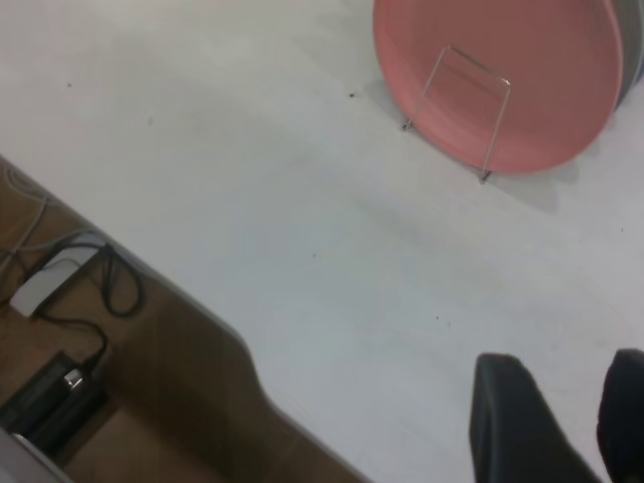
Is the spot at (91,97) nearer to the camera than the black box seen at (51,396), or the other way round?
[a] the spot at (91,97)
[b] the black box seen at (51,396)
a
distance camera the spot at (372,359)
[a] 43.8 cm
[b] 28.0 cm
a
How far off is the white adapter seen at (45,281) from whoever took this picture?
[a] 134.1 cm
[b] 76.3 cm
a
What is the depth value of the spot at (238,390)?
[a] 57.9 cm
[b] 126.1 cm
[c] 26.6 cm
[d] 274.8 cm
b
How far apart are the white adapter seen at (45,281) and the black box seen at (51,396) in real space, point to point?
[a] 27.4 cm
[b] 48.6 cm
a
